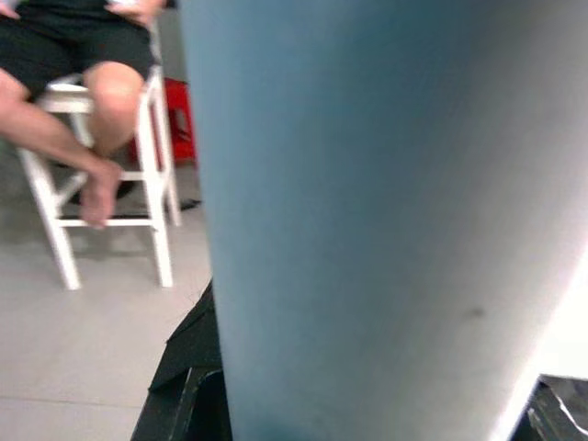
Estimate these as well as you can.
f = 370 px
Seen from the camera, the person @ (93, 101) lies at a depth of 86.8 centimeters.
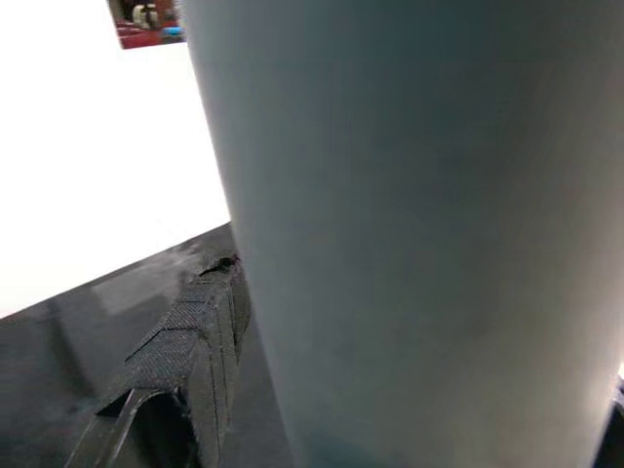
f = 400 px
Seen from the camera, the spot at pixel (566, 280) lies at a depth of 5.5 centimeters.
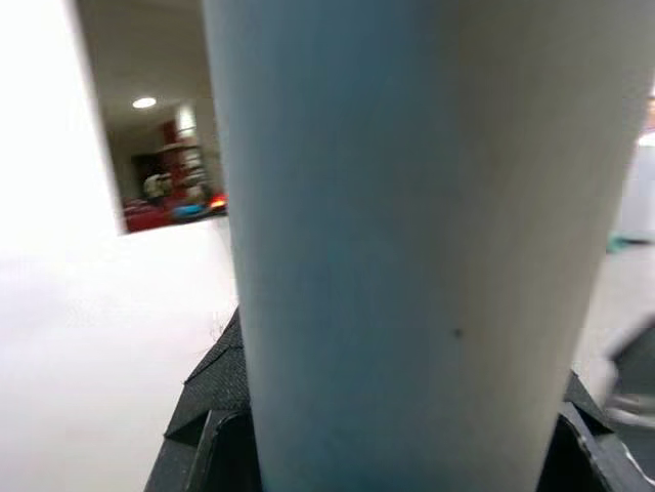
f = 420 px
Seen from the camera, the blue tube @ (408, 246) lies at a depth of 5.6 centimeters.
